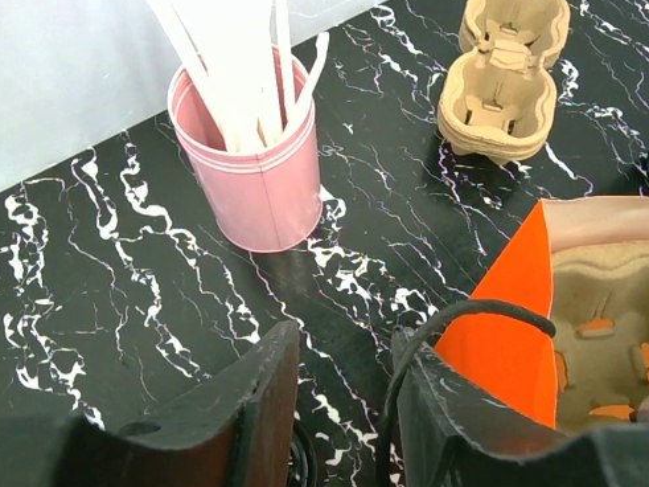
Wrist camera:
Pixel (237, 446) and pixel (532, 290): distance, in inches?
6.2 inches
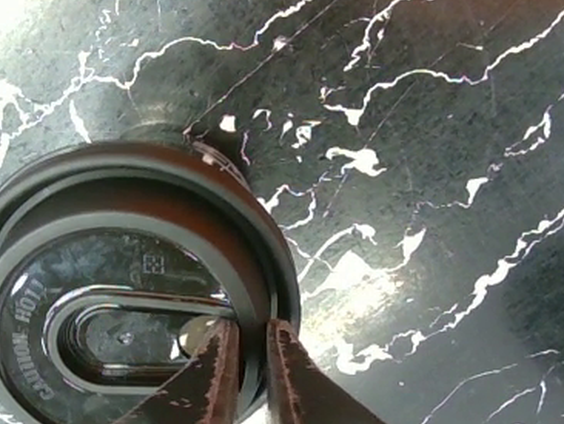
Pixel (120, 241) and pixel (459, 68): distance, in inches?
6.2 inches
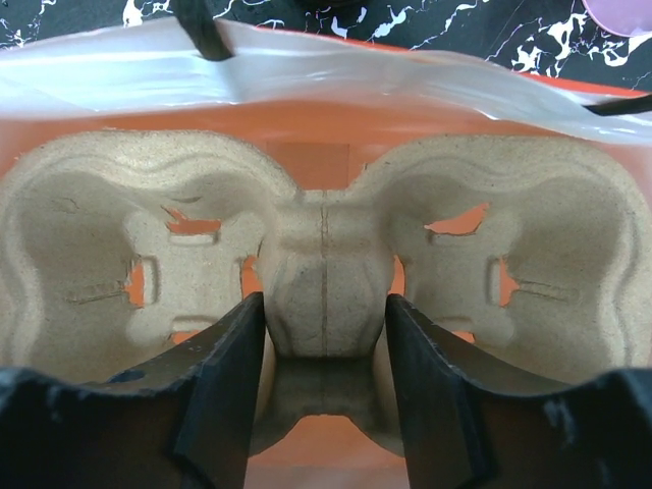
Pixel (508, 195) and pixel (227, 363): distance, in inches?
4.2 inches
